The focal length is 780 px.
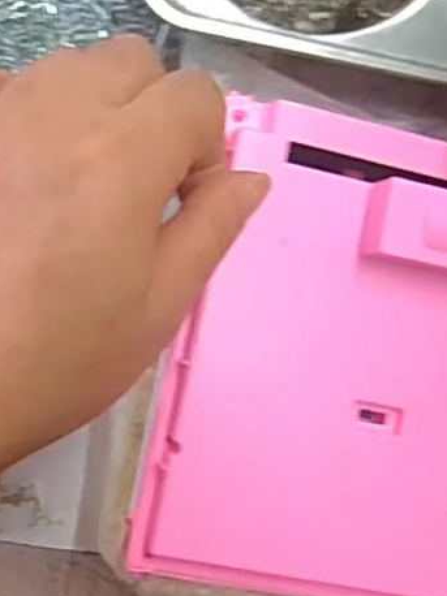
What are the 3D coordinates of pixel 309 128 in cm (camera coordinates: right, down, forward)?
(2.7, -5.4, 25.3)

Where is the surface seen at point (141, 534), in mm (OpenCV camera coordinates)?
(-27, 78, 256)

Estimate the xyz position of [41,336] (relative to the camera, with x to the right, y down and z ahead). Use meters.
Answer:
(-0.043, 0.009, 0.182)

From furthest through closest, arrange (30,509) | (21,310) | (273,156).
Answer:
(30,509), (273,156), (21,310)

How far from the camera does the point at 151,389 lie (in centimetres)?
26.2

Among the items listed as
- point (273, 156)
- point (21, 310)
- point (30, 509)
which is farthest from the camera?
point (30, 509)

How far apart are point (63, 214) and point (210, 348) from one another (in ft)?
0.268

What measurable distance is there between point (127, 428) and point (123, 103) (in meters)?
0.113

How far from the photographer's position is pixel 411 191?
0.807 feet

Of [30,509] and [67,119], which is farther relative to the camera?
[30,509]

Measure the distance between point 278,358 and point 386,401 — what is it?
0.129 ft

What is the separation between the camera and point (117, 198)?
18.9cm

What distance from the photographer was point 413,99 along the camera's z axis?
322mm

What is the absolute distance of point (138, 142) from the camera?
194mm

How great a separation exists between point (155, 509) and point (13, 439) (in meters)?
0.077

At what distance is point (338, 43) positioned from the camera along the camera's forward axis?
274mm

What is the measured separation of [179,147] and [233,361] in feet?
0.258

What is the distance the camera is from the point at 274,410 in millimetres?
256

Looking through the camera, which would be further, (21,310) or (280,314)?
(280,314)

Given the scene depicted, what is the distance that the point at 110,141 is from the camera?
0.189m

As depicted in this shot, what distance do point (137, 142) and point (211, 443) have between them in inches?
4.10

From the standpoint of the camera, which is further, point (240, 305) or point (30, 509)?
point (30, 509)

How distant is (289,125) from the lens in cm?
25.2
